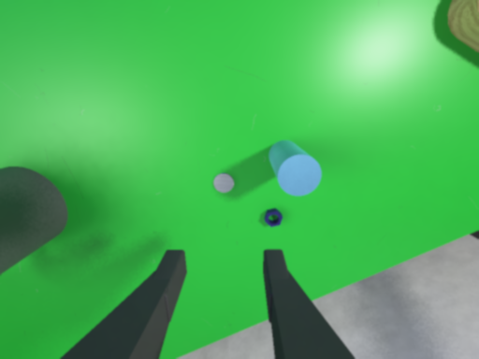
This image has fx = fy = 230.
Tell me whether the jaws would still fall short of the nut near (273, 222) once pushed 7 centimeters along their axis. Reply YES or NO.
YES
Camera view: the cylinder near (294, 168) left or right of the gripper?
Right
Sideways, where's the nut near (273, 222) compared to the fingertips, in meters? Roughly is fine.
0.04 meters to the right
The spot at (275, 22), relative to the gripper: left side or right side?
Right
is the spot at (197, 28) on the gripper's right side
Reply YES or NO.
NO
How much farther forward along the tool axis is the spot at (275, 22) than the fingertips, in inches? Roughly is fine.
5 inches
